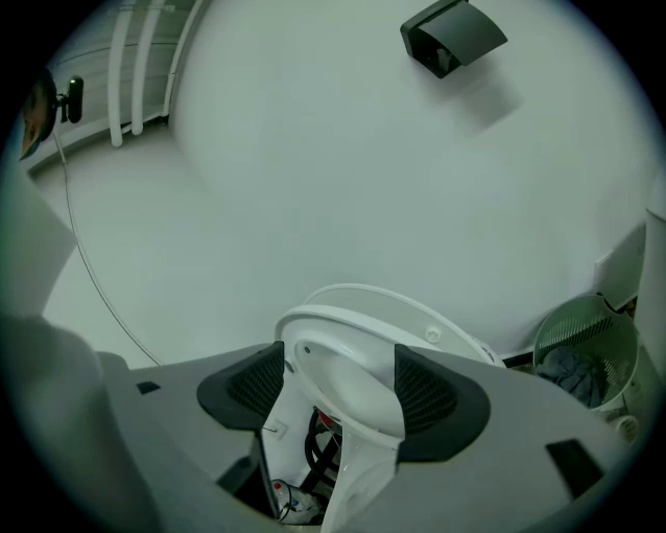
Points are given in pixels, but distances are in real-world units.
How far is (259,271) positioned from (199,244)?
1.255ft

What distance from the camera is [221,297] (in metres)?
0.693

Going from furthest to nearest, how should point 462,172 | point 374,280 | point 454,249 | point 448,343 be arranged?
point 374,280 → point 454,249 → point 462,172 → point 448,343

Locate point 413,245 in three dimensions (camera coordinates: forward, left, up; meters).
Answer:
(0.417, -0.229, 0.061)

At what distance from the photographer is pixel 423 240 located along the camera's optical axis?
1.301 ft

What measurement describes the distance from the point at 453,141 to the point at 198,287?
1069 millimetres

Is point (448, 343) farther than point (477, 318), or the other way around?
point (477, 318)

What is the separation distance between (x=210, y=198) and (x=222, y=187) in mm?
172

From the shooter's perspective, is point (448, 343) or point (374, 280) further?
point (374, 280)

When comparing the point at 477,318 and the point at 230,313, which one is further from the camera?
the point at 230,313

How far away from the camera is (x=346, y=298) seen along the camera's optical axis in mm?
190

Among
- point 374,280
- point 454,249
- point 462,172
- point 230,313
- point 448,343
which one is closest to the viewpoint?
point 448,343

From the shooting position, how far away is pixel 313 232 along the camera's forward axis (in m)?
0.572

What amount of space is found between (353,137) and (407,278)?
0.436m

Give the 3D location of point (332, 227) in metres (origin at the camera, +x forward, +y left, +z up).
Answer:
(0.523, 0.002, 0.132)

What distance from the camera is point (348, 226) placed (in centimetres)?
49.3

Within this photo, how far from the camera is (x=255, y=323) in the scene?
2.479 feet

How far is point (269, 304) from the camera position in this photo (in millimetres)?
759

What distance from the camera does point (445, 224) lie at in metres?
0.344

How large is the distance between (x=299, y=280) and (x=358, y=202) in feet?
1.437

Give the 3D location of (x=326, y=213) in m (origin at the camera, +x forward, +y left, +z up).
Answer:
(0.507, 0.023, 0.175)

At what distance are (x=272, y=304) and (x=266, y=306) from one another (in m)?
0.043

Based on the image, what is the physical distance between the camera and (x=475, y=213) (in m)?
0.290
